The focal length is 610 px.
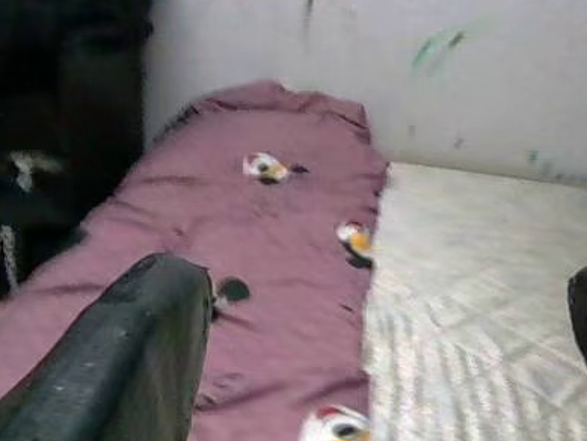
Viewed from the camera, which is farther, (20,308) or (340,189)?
(340,189)

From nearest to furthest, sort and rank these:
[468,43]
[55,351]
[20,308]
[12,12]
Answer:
[55,351] → [20,308] → [12,12] → [468,43]

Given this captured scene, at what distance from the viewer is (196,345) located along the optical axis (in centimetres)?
9.8

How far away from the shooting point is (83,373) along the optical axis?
0.216 ft

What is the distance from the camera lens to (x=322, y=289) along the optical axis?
2.867ft

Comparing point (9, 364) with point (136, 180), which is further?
point (136, 180)

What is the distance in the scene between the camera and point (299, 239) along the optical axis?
3.231 ft

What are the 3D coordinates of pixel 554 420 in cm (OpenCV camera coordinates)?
(30.0, 23.0, 68.0)

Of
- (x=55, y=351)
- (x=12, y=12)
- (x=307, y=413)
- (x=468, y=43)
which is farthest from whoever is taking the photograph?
(x=468, y=43)

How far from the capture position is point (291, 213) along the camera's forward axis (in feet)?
3.48

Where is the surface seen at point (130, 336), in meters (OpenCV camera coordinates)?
(-0.019, 0.013, 0.072)

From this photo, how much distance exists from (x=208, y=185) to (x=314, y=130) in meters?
0.31

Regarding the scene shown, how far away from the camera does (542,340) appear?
2.694 feet

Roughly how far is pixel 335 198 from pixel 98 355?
1075mm

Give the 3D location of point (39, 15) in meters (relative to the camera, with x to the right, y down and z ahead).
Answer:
(-0.415, -0.336, 1.064)

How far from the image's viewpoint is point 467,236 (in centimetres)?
110.8

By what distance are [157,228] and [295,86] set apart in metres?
0.59

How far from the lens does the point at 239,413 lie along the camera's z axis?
63.7 cm

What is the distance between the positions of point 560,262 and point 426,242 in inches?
9.32

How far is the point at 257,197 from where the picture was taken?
1123mm

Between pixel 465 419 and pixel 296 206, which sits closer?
pixel 465 419

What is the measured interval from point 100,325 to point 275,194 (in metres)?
1.06

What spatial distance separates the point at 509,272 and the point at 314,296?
1.169 ft
